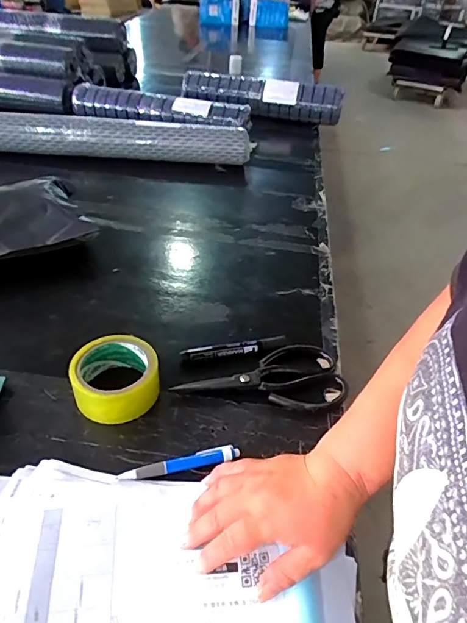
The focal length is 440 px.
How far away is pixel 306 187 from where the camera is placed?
1007mm

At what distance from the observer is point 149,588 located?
1.207ft

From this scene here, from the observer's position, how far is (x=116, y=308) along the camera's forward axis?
642 mm

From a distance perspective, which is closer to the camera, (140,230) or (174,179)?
(140,230)

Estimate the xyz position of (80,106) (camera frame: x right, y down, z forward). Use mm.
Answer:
(-426, -569, 1226)

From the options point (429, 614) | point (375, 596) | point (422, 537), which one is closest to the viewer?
point (429, 614)

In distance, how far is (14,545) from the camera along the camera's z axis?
38.3 cm

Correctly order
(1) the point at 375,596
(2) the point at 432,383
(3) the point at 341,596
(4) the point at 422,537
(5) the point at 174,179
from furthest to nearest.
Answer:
(5) the point at 174,179 → (1) the point at 375,596 → (3) the point at 341,596 → (2) the point at 432,383 → (4) the point at 422,537

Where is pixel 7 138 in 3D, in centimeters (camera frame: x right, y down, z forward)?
(-51.7, -39.6, 100.7)

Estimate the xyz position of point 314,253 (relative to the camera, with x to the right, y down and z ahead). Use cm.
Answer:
(14.5, -10.4, 79.4)

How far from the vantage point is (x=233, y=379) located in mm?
544

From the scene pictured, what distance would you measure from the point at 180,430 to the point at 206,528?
134 millimetres

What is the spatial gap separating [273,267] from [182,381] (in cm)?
29.6

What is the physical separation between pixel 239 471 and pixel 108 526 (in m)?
0.128

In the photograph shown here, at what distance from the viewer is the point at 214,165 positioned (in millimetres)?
1053

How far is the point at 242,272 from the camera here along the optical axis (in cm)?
72.9

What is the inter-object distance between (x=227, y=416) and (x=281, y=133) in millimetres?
1021

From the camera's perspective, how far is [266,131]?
4.242 feet

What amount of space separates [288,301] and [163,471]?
0.330m

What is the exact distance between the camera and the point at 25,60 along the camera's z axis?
125.3 centimetres

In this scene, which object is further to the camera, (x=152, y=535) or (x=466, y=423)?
(x=152, y=535)

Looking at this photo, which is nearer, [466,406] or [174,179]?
[466,406]

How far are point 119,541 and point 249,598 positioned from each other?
12.3cm
